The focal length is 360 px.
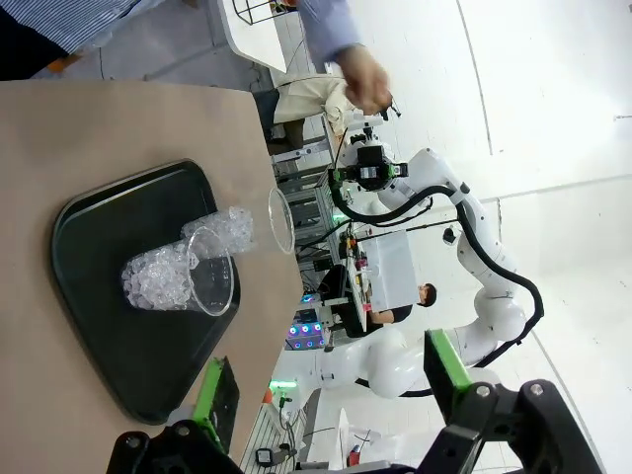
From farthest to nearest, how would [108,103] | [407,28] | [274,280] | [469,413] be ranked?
[407,28], [274,280], [108,103], [469,413]

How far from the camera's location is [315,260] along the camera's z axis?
2707mm

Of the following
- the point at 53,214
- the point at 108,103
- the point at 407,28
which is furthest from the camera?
the point at 407,28

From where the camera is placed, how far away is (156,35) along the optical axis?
5.753 ft

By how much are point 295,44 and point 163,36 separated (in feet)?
6.592

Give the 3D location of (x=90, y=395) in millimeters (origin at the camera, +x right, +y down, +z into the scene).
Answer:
(-229, 136, 278)

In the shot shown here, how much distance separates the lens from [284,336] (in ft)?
2.777

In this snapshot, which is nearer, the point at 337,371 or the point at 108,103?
the point at 108,103

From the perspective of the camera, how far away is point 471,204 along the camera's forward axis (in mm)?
763

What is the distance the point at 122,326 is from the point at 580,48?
4.647 metres

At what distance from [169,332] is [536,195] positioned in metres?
4.202

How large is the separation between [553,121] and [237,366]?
13.579 feet

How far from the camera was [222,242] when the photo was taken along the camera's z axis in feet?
1.245

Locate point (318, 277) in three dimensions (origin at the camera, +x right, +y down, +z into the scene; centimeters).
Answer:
(-5.5, 19.5, 327.1)

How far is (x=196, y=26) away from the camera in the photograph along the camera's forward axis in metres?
2.251

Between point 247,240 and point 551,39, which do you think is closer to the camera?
point 247,240

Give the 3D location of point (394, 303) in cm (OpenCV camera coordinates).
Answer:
(53.1, 35.5, 264.3)

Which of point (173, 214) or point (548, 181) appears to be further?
point (548, 181)

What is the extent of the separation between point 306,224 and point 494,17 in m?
3.088

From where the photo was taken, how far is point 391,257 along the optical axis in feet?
9.233

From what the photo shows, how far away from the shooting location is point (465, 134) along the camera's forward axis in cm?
354.8

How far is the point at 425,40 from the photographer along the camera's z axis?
3.245m

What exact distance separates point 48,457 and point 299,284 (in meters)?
0.855
